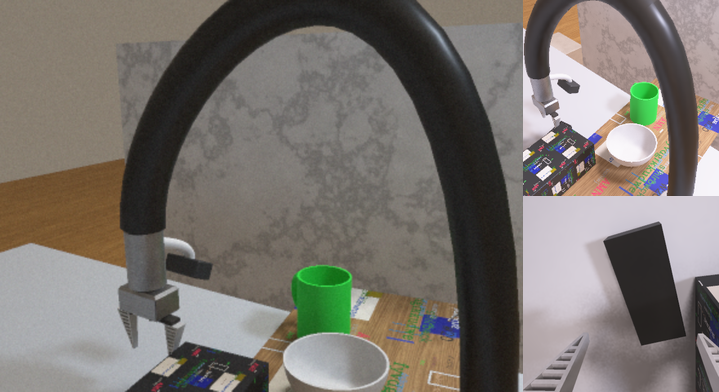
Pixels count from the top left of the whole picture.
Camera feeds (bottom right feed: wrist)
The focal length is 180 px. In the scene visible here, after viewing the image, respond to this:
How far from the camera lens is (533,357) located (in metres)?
0.20

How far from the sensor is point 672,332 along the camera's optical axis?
0.470 ft

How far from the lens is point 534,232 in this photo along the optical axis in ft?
0.46

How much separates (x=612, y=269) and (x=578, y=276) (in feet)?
0.10

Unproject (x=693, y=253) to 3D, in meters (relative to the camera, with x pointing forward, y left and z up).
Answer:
(0.133, -0.056, 0.031)

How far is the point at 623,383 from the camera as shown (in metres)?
0.21

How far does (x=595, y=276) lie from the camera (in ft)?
0.49

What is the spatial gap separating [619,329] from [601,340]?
2.3 centimetres

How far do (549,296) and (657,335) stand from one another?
0.10m

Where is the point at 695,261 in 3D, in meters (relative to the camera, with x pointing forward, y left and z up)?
(0.136, -0.058, 0.026)

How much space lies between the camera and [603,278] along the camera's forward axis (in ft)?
0.49

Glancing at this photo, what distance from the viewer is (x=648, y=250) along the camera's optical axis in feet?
0.38

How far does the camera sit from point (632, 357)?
0.19 m

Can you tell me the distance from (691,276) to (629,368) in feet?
0.39

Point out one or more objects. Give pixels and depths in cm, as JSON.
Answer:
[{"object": "block", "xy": [646, 282], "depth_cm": 12.6}]
